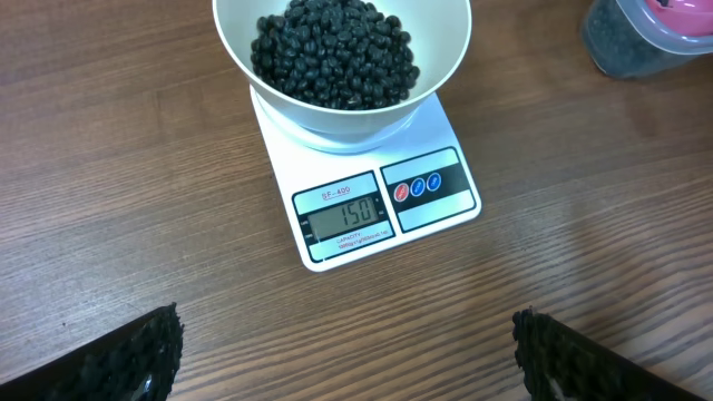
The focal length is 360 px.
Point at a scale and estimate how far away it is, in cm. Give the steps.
Pixel: (377, 188)
Edges: (278, 182), (449, 125)
Apparent span = sqrt((449 - 278)^2 + (182 - 125)^2) = 180 px
Real span: about 15.0 cm
Distance from the camera = focal length * real span / apparent span = 360 * 15.0 / 180 = 30.0 cm
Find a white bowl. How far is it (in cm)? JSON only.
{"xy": [437, 21], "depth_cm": 27.5}
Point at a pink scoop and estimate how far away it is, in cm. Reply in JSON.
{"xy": [694, 23], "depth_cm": 30.3}
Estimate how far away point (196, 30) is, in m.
0.334
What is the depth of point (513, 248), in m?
0.306
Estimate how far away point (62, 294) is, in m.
0.259
